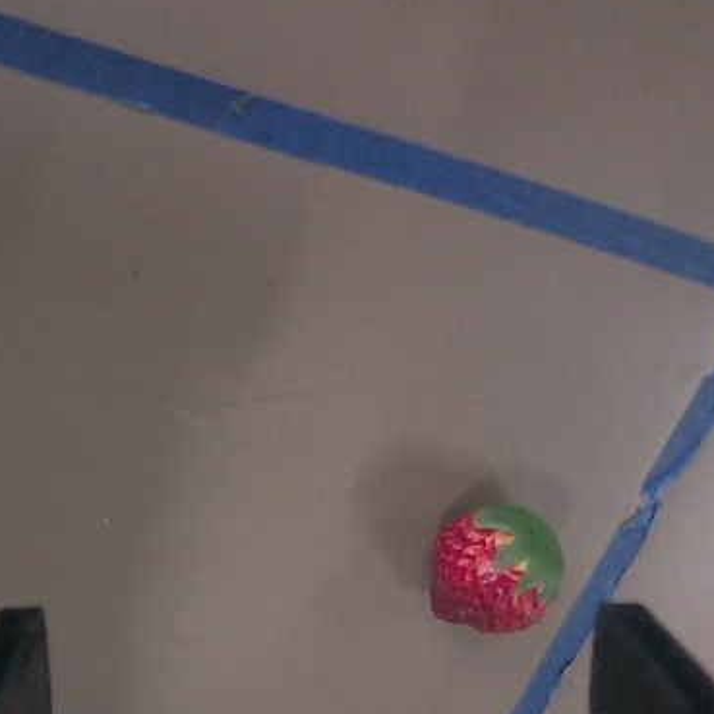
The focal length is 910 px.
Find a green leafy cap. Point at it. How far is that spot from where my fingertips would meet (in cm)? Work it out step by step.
Where the fingertips would meet: pixel (316, 627), depth ≈ 15.9 cm
Green leafy cap: pixel (535, 546), depth ≈ 22.1 cm
Ahead = object depth − fingertip depth = 22.1 − 15.9 = 6.2 cm
Right of the fingertips ≈ 5.8 cm
Down from the fingertips ≈ -0.5 cm
Total distance = √(ahead² + right² + down²) = √(6.2² + 5.8² + (-0.5)²) = 8.5 cm
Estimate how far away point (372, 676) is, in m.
0.26
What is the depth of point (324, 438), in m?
0.23
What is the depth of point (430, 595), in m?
0.24
